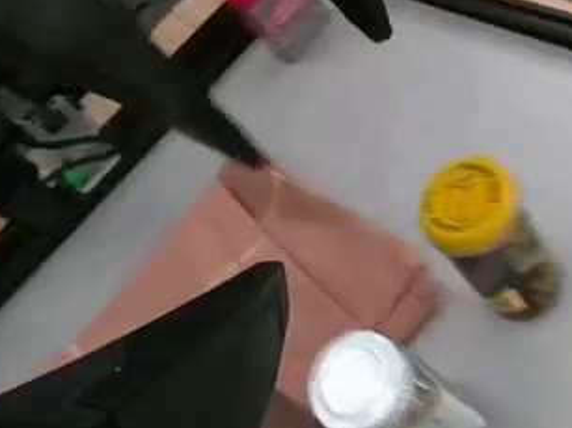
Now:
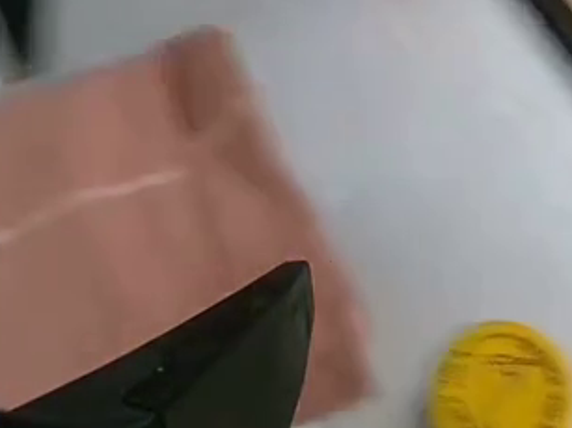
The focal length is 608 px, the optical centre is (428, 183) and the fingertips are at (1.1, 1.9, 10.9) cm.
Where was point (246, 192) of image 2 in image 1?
[309, 229]
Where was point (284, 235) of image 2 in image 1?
[346, 241]
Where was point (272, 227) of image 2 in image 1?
[336, 240]
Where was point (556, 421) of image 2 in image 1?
[499, 194]
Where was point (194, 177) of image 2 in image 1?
[272, 238]
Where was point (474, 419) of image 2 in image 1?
[448, 220]
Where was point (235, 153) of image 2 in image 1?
[291, 211]
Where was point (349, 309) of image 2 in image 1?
[407, 255]
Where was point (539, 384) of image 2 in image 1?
[482, 181]
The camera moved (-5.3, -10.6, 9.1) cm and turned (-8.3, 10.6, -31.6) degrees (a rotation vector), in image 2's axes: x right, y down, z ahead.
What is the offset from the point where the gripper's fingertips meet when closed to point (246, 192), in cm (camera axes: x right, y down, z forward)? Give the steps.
Same point in image 1: (309, 229)
Lens distortion: small
Corrected for the turn = (309, 229) rotated by (8.3, -10.6, 31.6) degrees = (208, 40)
Parallax in y = 40 − 192 = -152 px
Pixels from centre = 40 − 183 = -143 px
Depth = (focal length × move down − pixels from centre × move ahead) ÷ parallax = (608 × (-10.6) − (-143) × 9.1) ÷ (-152) = (-6444.8 − (-1301.3)) ÷ (-152) = -5143.5 ÷ (-152) = 33.8 cm
Right of the camera = (x − centre x) × depth ÷ focal length = (246 − 428) × 33.8 ÷ 608 = -10.1 cm
Down from the camera = (y − centre y) × depth ÷ focal length = (192 − 183) × 33.8 ÷ 608 = 0.5 cm
From the fingertips = (right, down, depth) − fingertips = (-10.1, 0.5, 33.8) − (1.1, 1.9, 10.9) = (-11.2, -1.4, 22.9) cm
Between the fingers? no
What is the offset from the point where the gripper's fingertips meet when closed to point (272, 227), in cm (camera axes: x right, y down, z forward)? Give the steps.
Same point in image 1: (336, 240)
Lens distortion: small
Corrected for the turn = (336, 240) rotated by (8.3, -10.6, 31.6) degrees = (228, 65)
Parallax in y = 65 − 227 = -162 px
Pixels from centre = 65 − 183 = -118 px
Depth = (focal length × move down − pixels from centre × move ahead) ÷ parallax = (608 × (-10.6) − (-118) × 9.1) ÷ (-162) = (-6444.8 − (-1073.8)) ÷ (-162) = -5371 ÷ (-162) = 33.2 cm
Right of the camera = (x − centre x) × depth ÷ focal length = (272 − 428) × 33.2 ÷ 608 = -8.5 cm
Down from the camera = (y − centre y) × depth ÷ focal length = (227 − 183) × 33.2 ÷ 608 = 2.4 cm
From the fingertips = (right, down, depth) − fingertips = (-8.5, 2.4, 33.2) − (1.1, 1.9, 10.9) = (-9.6, 0.5, 22.3) cm
Between the fingers? no
